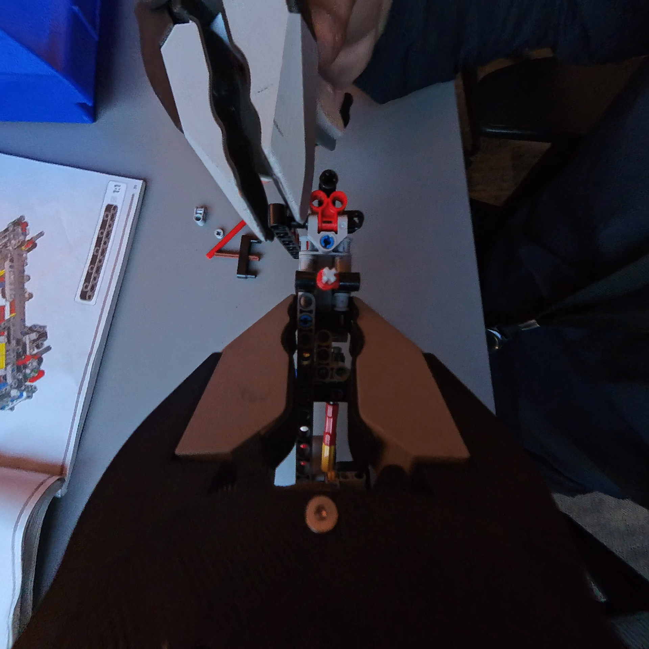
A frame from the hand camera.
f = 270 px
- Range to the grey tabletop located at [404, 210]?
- 0.254 metres
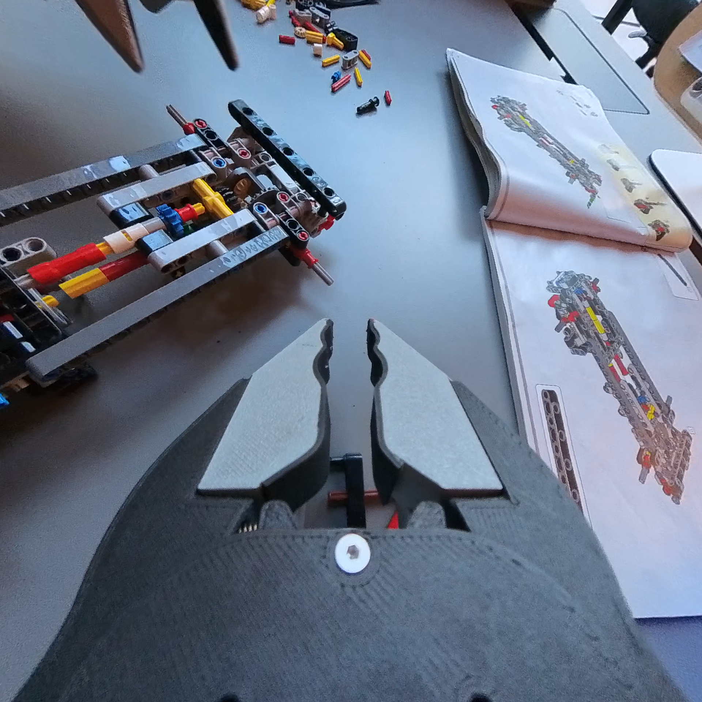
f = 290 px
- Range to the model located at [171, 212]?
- 0.139 metres
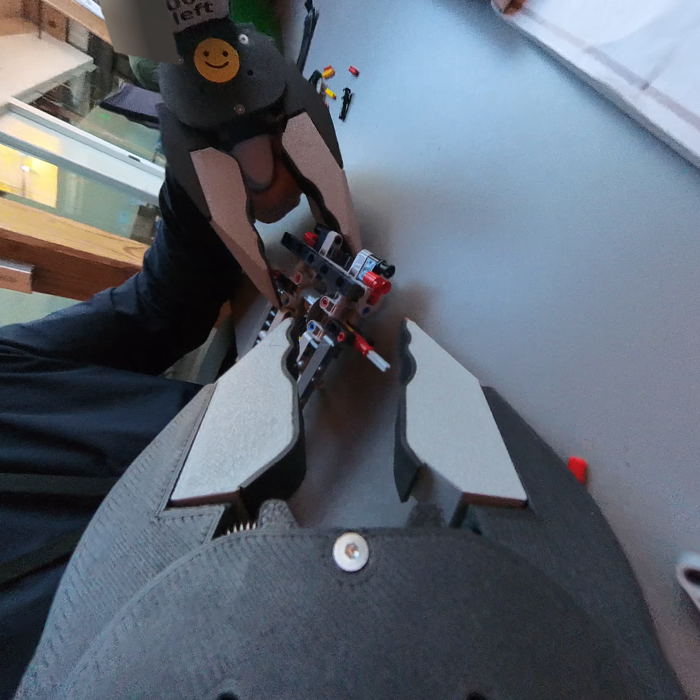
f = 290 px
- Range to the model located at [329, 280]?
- 0.158 metres
